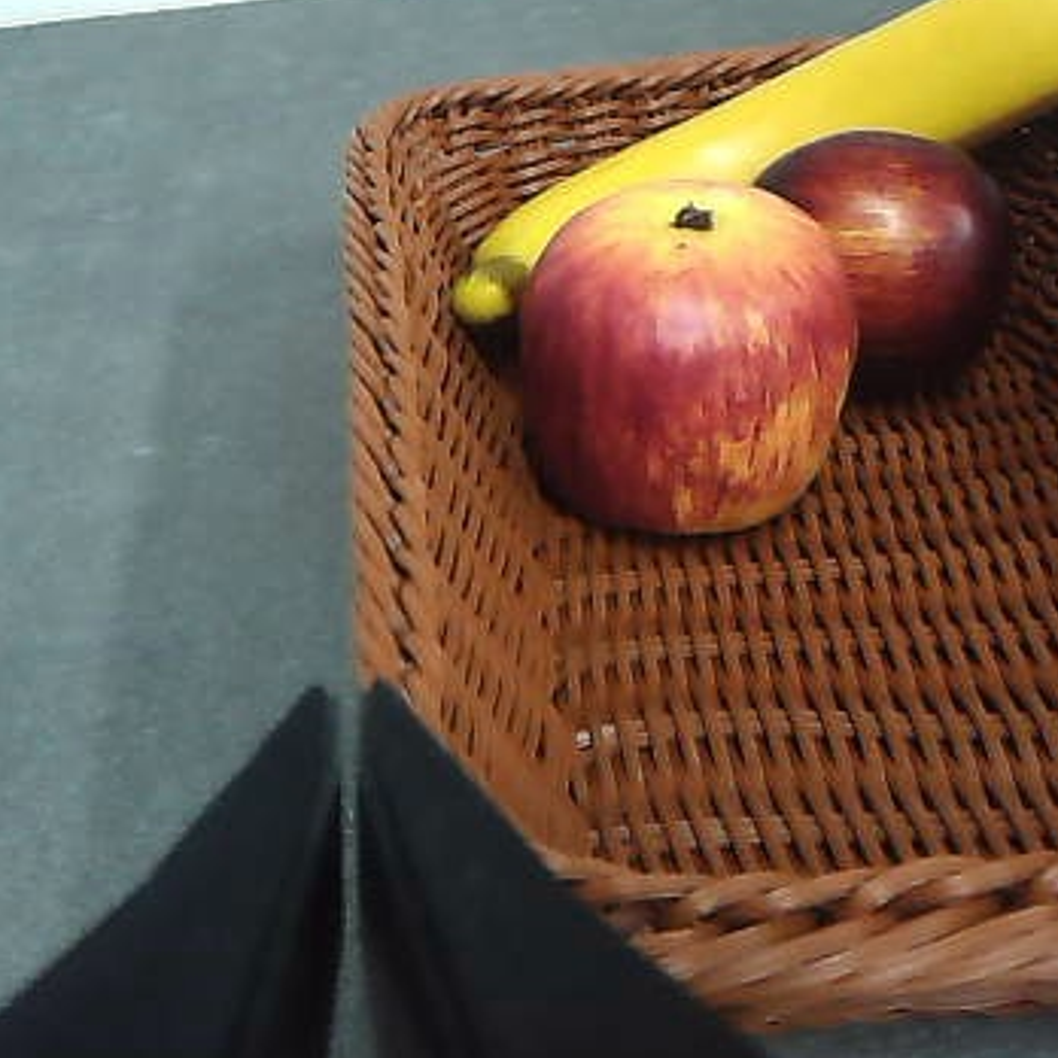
For moving the red apple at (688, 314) to the banana, state the direction in the image: up or down. -> up
Does the red apple have a width larger than 3 centimetres? -> Yes.
Someone wants to drag the wicker basket at (940, 740) to the red apple. Do they drag it right or left in the picture? -> left
